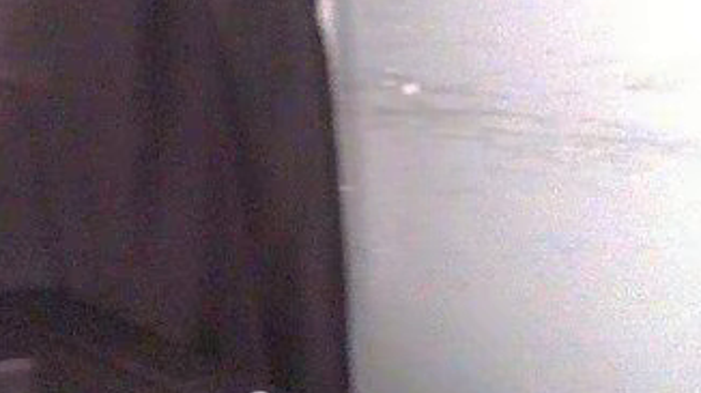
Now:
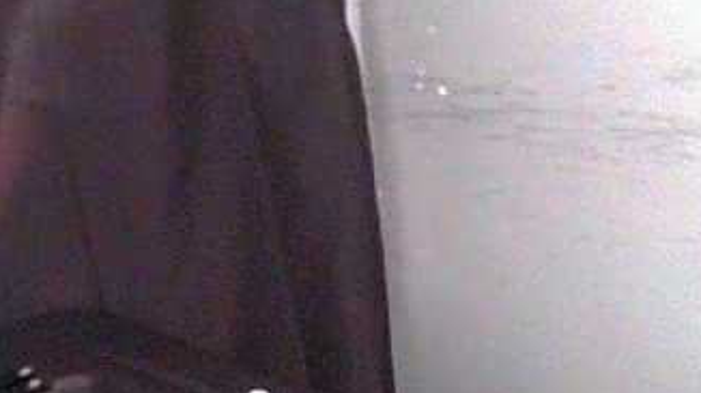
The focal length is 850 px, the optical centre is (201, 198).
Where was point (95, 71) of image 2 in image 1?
[65, 53]
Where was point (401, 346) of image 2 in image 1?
[359, 340]
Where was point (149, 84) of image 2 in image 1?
[118, 69]
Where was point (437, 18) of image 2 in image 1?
[408, 16]
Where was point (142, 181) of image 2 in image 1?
[108, 165]
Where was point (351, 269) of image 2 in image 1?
[313, 262]
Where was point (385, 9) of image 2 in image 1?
[358, 5]
